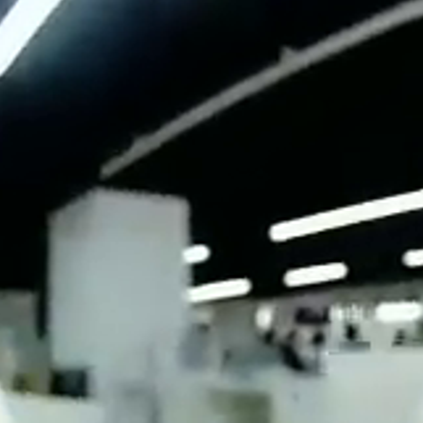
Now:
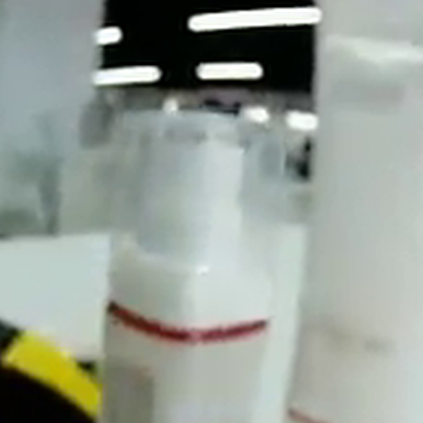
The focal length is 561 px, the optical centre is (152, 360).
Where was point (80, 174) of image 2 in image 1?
[181, 400]
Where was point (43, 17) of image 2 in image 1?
[131, 239]
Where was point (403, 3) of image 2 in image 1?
[377, 401]
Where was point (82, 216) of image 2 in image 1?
out of view
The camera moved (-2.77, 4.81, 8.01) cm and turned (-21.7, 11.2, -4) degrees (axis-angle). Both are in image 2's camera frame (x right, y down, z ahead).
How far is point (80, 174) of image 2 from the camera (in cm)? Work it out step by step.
In image 1: (181, 400)
Lens distortion: too large to triangulate
Depth by eye ≈ 348.8 cm
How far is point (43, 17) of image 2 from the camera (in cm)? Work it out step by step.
In image 1: (131, 239)
Lens distortion: too large to triangulate
Depth by eye ≈ 393.9 cm
